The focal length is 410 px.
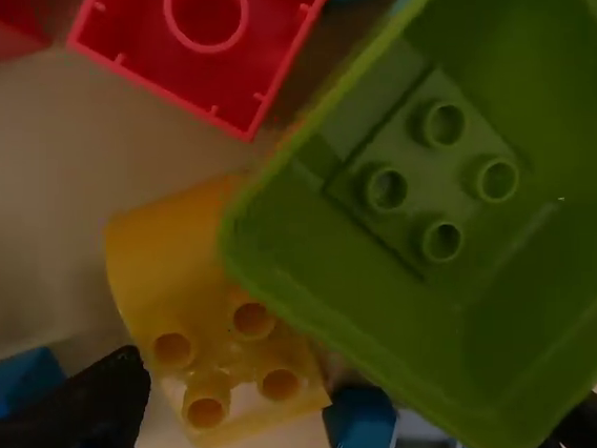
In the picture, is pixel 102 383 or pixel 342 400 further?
pixel 342 400

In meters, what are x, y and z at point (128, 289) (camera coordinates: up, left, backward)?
(-0.013, 0.032, -0.080)

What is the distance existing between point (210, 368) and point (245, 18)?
0.068 m

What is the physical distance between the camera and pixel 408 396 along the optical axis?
63 millimetres

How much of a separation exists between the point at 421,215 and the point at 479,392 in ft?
0.124

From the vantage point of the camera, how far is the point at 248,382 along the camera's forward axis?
8.9 centimetres

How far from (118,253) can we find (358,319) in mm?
48

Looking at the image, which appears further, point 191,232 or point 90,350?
point 90,350

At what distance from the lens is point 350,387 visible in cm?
11.5

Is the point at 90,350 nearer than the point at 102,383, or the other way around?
the point at 102,383

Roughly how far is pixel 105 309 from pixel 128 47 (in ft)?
0.203

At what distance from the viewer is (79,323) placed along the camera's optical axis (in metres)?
0.103

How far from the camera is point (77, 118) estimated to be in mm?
91

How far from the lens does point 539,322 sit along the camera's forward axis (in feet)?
0.259

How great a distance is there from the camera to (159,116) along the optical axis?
93 mm

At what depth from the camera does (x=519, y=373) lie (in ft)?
0.249

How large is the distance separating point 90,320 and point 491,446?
0.302 ft

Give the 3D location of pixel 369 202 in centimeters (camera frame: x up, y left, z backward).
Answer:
(0.5, -1.5, -8.7)

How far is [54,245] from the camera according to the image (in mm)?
97

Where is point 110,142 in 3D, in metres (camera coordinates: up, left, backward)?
(0.018, 0.042, -0.093)

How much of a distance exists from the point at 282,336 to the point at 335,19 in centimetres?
7.1
